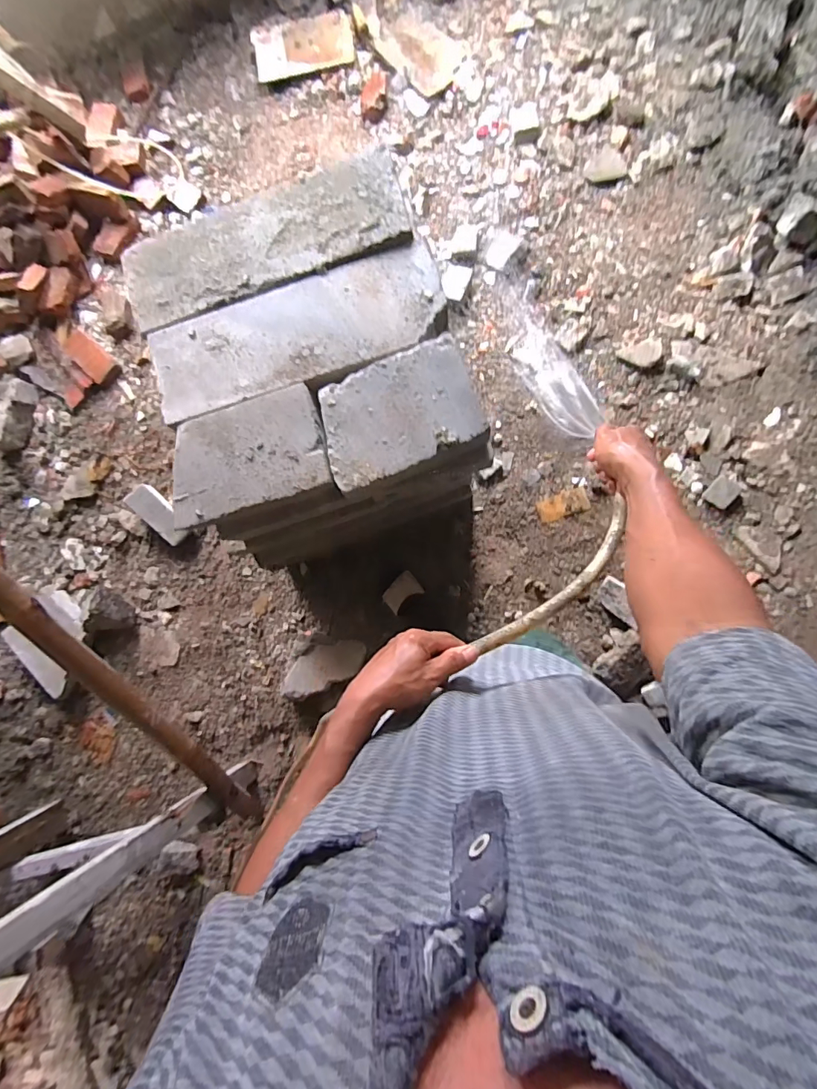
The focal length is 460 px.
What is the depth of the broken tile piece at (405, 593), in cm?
131.0
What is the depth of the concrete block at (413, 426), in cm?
89.4
